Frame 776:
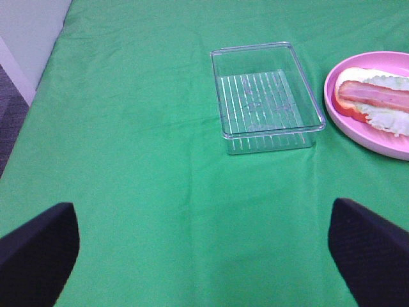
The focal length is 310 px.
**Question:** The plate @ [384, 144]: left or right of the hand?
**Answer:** right

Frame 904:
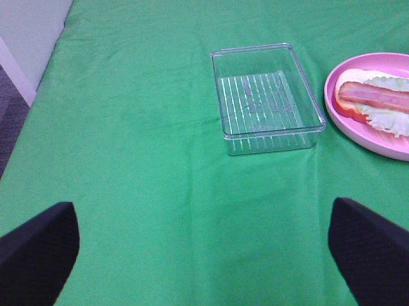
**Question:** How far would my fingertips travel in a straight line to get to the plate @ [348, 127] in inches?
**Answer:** 14.5

